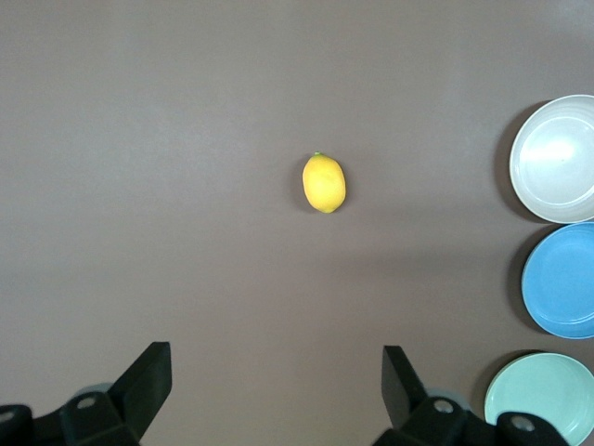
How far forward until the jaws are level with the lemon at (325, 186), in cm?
36.9 cm
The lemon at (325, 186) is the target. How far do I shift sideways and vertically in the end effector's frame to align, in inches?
1.8 in to the right; 3.5 in up
